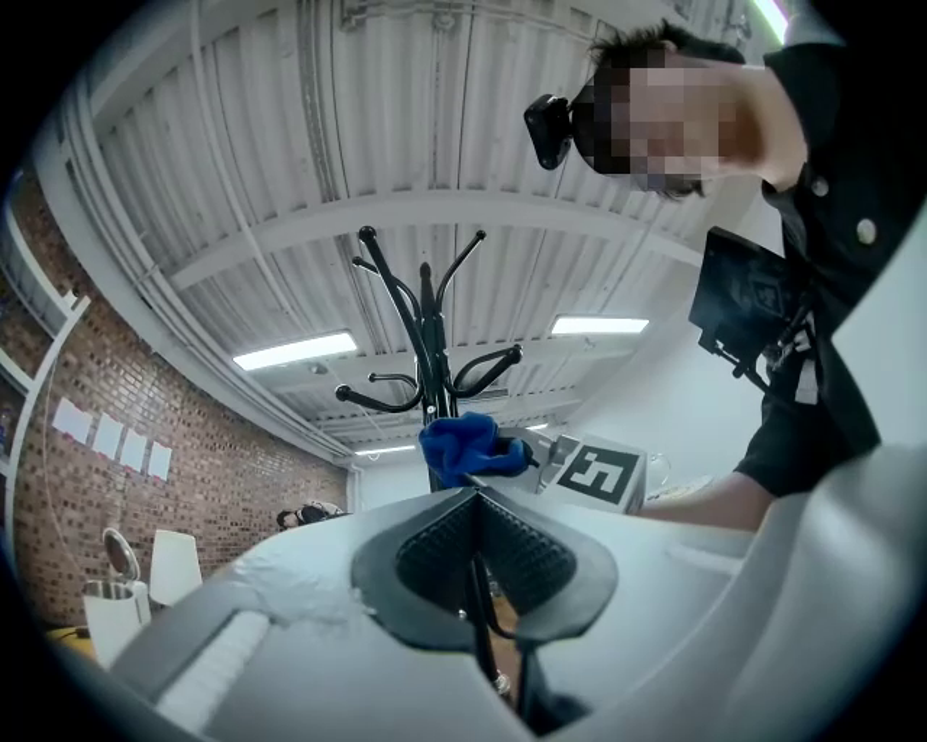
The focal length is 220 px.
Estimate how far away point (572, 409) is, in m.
4.782
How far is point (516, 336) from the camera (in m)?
2.790
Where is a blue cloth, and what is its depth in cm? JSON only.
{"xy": [458, 447], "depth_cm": 21.4}
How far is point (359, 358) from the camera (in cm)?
249.9
